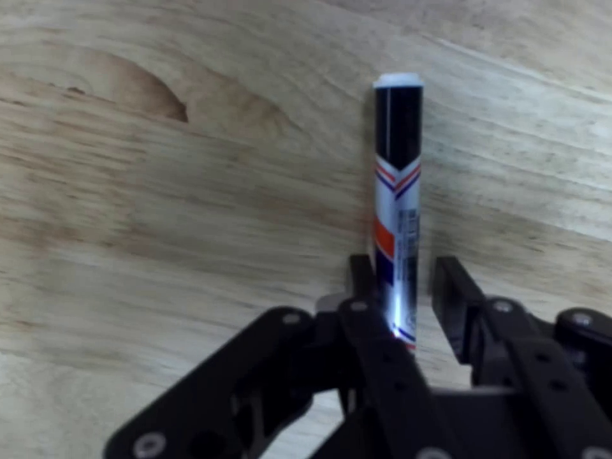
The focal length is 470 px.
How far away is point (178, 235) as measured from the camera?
17.3 centimetres

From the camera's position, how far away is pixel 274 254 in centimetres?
17.5

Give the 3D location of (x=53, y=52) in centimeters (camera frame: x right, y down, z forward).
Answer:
(-8.4, -5.9, 15.9)

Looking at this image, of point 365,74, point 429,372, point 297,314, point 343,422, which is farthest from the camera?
point 429,372

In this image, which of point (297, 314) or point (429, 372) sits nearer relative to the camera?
point (297, 314)

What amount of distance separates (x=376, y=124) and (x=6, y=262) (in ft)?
0.47

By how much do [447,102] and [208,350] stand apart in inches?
5.09

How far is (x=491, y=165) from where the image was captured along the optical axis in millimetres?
169

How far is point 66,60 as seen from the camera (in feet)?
0.52

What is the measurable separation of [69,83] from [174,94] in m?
0.04

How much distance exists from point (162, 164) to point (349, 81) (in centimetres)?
7.1

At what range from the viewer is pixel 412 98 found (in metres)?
0.15

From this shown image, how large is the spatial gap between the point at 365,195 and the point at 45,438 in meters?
0.16

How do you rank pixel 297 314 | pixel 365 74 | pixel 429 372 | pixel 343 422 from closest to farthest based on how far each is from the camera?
pixel 343 422 < pixel 297 314 < pixel 365 74 < pixel 429 372

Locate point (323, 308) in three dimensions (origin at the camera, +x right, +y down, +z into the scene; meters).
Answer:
(0.006, 0.026, 0.155)

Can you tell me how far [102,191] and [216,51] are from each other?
2.50 inches

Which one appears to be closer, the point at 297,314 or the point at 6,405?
the point at 297,314

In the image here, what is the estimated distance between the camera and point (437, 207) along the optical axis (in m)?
0.17

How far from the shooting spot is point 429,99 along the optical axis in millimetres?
163

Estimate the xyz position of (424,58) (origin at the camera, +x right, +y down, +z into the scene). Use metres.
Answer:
(0.041, -0.059, 0.160)

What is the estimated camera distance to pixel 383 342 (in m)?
0.10

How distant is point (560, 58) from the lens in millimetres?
161
